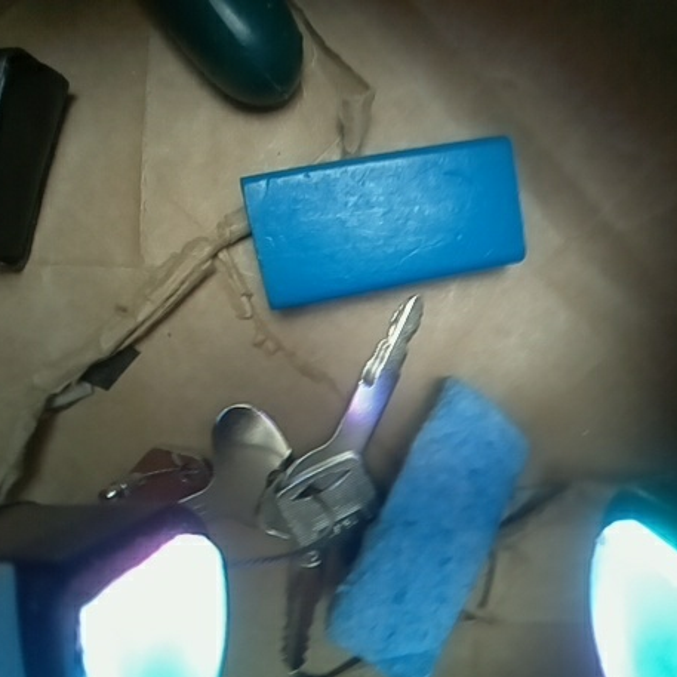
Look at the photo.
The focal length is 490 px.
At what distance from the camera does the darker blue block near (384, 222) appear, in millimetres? I'd say 109 mm.
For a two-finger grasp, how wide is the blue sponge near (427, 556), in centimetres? 2.8 cm
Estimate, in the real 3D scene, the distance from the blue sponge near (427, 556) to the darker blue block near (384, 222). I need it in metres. Looks like 0.075 m.
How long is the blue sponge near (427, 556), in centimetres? Roughly 6.4 cm.
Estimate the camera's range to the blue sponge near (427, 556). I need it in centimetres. Maybe 10.8 cm.
